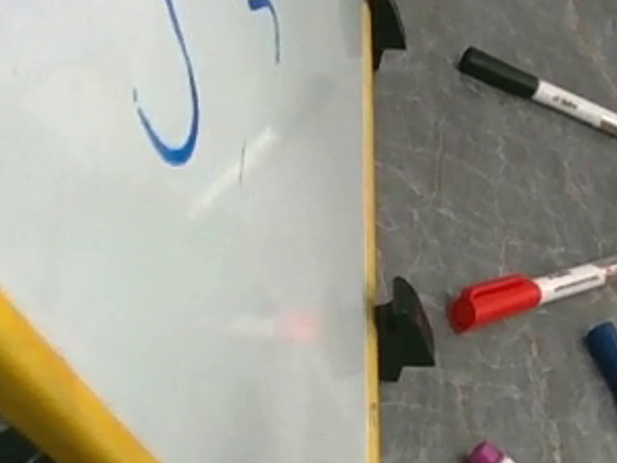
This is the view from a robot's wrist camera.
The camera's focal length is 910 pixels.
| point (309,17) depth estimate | 24.4 centimeters |
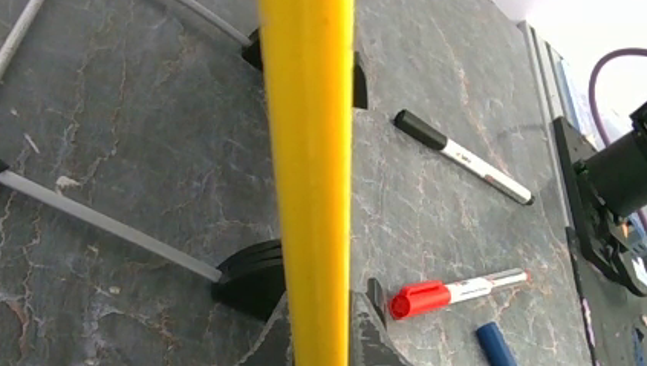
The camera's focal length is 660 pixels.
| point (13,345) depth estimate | 18.4 centimeters |
